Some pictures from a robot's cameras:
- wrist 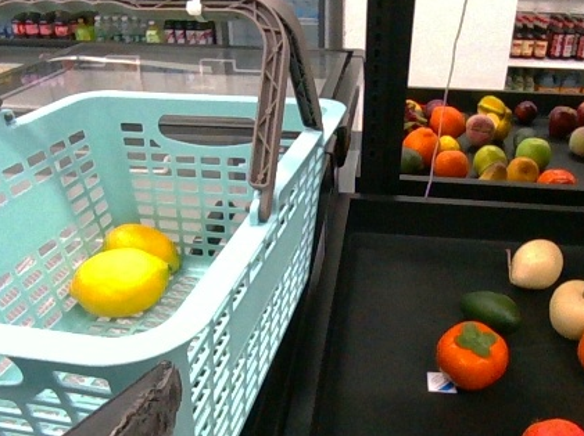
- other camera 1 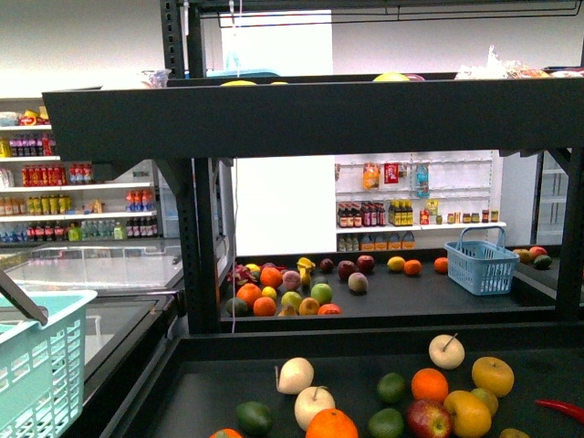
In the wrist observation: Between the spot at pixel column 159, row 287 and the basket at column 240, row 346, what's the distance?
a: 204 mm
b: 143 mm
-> a
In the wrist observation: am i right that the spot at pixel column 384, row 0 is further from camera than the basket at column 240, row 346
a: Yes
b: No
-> a
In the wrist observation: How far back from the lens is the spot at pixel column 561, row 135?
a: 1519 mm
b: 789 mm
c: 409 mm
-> a
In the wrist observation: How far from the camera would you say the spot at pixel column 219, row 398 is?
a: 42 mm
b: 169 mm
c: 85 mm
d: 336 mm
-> d
